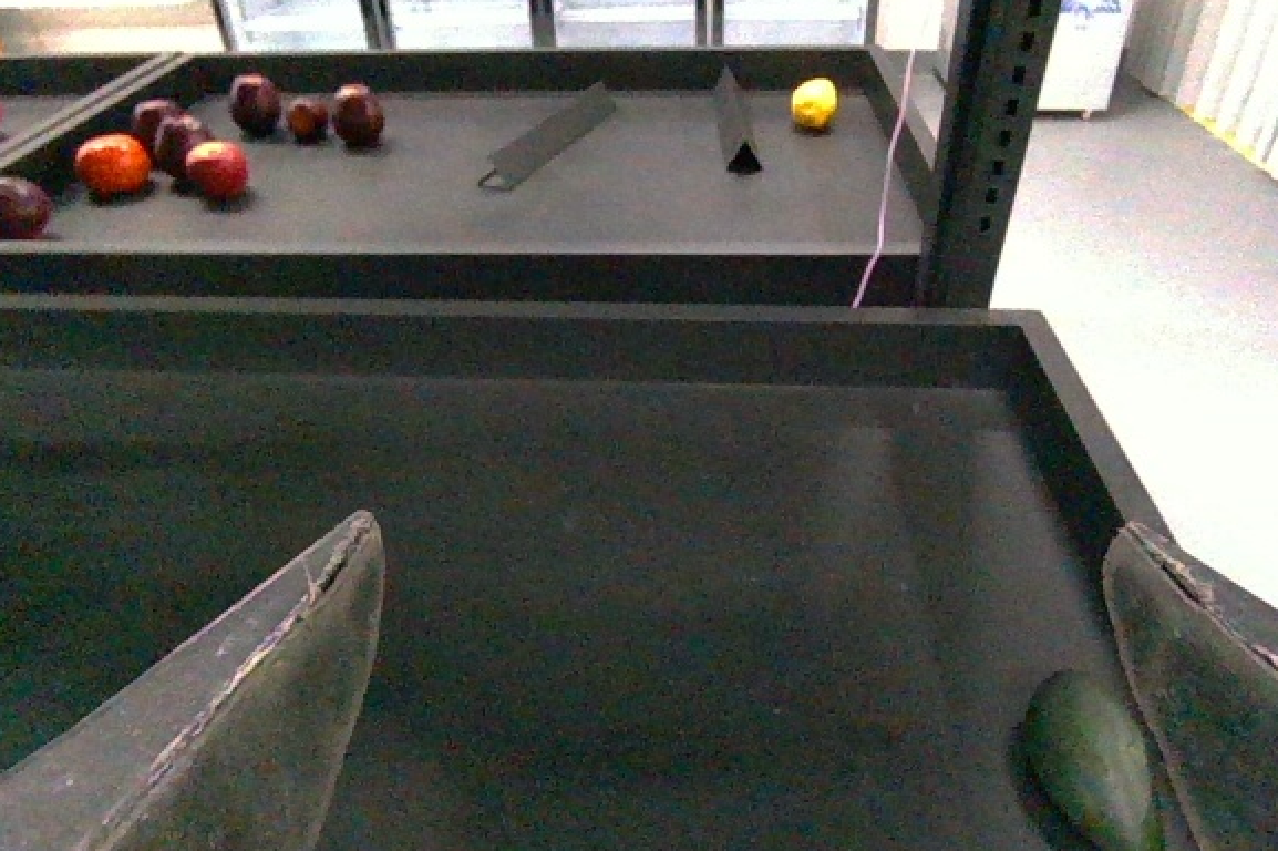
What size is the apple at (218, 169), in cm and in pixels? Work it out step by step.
Real size ≈ 7.5 cm
Edges: (187, 169), (246, 169)
Size in the image = 246 - 187 = 59 px
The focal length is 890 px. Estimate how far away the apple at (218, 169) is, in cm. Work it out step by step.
Depth = focal length · real size / size in the image = 890 · 7.5 / 59 = 113.1 cm
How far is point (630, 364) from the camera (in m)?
0.815
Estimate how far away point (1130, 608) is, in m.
0.096
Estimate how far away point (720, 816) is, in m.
0.477
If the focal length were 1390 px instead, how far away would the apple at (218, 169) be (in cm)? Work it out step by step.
Depth = focal length · real size / size in the image = 1390 · 7.5 / 59 = 176.7 cm
